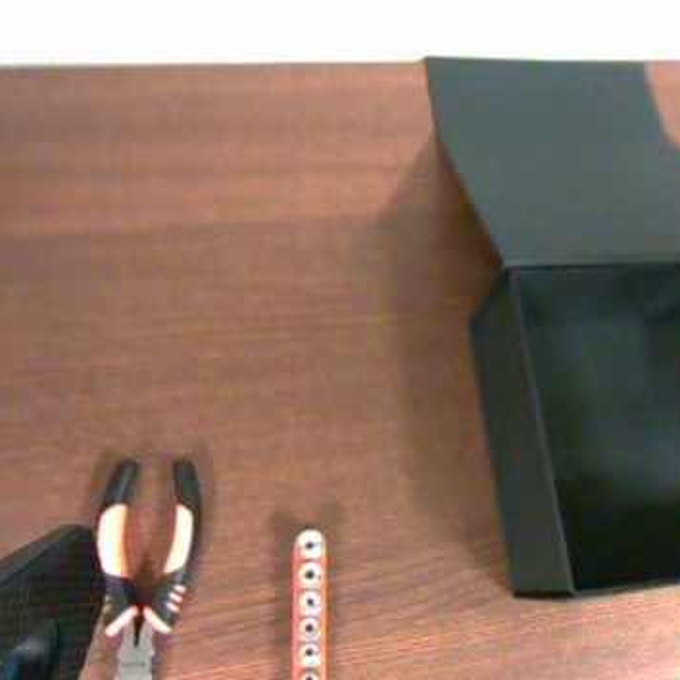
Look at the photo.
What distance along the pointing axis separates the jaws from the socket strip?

Roughly 17.6 centimetres.

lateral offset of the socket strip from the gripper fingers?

4.9 centimetres to the left.

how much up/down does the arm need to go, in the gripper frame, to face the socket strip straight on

20.0 centimetres down.

